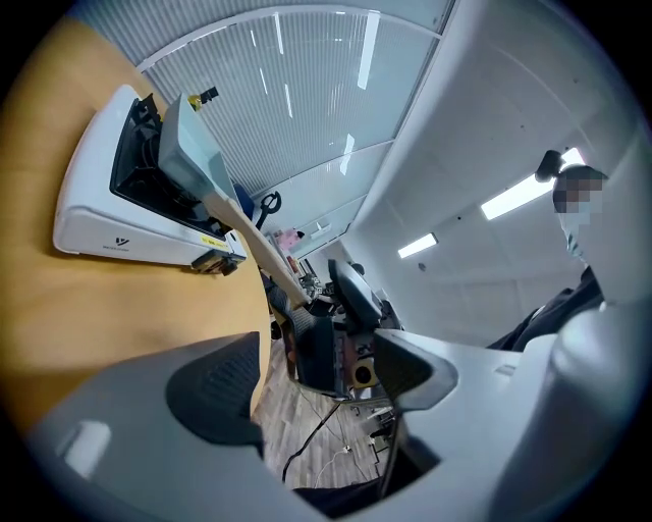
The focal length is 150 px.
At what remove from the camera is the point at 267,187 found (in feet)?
3.804

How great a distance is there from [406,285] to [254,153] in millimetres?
4338

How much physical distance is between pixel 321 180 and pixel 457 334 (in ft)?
15.409

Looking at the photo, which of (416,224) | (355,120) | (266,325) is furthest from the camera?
(416,224)

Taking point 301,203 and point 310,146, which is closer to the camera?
point 310,146

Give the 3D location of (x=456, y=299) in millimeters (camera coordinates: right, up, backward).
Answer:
(2948, -896, -2800)

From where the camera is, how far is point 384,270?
14.237ft

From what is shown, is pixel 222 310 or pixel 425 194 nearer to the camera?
pixel 222 310

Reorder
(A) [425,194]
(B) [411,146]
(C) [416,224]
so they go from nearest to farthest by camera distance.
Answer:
(B) [411,146] → (A) [425,194] → (C) [416,224]

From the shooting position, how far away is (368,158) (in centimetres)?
146.5

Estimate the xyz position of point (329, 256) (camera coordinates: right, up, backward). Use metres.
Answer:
(0.103, 0.101, -4.769)

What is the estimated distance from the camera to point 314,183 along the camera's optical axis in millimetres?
1449

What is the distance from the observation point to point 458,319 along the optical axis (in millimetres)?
2892

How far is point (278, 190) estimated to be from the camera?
1272 millimetres

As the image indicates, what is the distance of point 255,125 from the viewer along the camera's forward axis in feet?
2.095

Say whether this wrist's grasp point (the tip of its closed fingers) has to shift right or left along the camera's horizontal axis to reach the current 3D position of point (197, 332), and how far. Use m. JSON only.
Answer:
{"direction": "left", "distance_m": 0.198}

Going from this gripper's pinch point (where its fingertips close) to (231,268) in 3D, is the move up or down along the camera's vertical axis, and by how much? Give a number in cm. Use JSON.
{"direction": "up", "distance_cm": 3.4}

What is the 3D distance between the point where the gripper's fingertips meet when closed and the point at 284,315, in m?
0.077

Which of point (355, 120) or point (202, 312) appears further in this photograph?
point (355, 120)

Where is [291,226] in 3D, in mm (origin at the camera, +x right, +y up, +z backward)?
(-494, 473, -2153)

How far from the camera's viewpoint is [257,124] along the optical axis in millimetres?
639

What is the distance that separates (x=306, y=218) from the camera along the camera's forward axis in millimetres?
2149

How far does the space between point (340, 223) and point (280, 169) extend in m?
2.314

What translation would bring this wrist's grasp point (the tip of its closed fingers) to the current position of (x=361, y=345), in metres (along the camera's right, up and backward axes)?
(0.035, -0.052, -0.063)

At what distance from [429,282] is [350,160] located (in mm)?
3336

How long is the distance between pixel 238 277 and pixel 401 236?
3.597 meters

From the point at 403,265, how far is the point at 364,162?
9.805 feet
